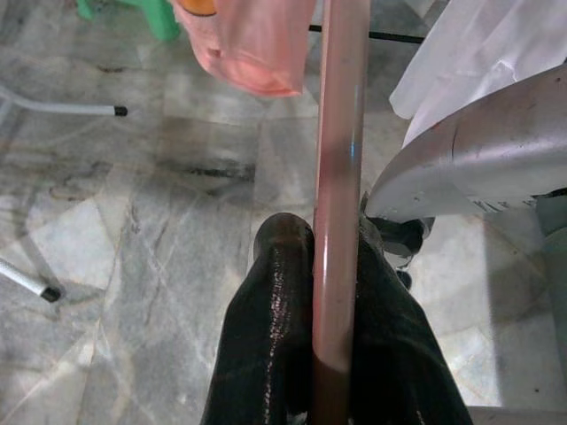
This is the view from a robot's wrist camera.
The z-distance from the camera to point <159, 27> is 1.01 m.
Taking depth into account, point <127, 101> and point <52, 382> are 0.68 m apart.
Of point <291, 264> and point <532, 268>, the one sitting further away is point <532, 268>.
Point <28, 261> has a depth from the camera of 0.80 m.
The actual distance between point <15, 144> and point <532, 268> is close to 1.28 m.
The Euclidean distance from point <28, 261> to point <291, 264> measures 0.94 m.
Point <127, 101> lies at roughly 0.95 m from the camera.
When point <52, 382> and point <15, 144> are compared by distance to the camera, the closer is point <52, 382>.
